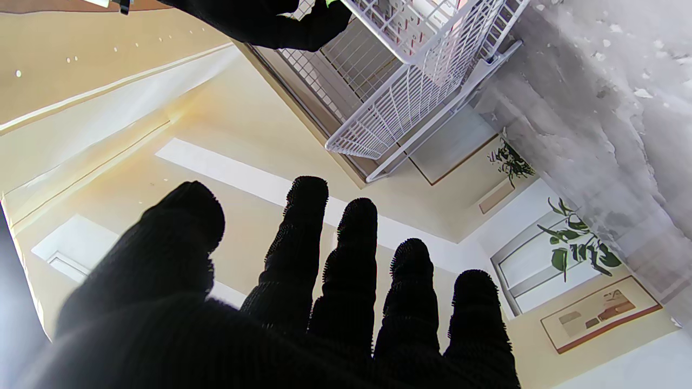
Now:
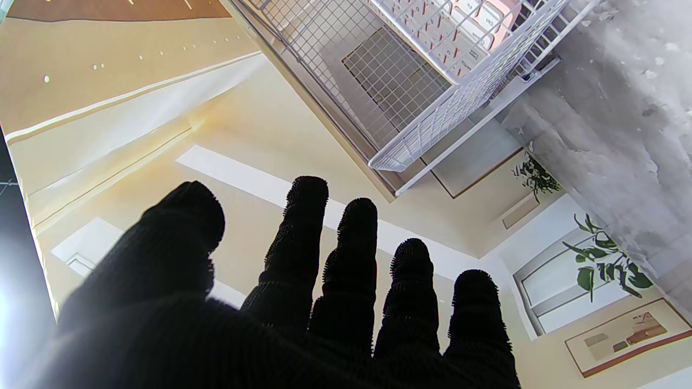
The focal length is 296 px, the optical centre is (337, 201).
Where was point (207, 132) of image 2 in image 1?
[186, 124]
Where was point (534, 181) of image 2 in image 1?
[510, 167]
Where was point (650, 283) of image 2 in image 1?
[619, 262]
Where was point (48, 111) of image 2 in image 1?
[21, 107]
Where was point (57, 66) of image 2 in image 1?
[29, 60]
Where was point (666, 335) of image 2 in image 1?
[634, 310]
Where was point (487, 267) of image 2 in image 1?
[466, 252]
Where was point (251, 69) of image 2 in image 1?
[228, 60]
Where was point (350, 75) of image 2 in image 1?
[331, 68]
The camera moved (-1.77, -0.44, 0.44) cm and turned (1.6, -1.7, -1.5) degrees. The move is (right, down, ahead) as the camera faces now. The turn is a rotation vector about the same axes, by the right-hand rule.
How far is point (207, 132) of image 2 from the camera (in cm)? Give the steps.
Same point in image 1: (186, 124)
Lens distortion: small
Corrected for the turn = (186, 124) rotated by (-1.6, 1.7, 1.5) degrees = (200, 130)
Disparity in x = 200 - 207 = -7 px, too small to triangulate
Depth by eye ~ 65.3 cm
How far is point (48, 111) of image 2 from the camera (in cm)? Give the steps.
Same point in image 1: (21, 107)
Lens distortion: too large to triangulate
Depth by eye ~ 82.6 cm
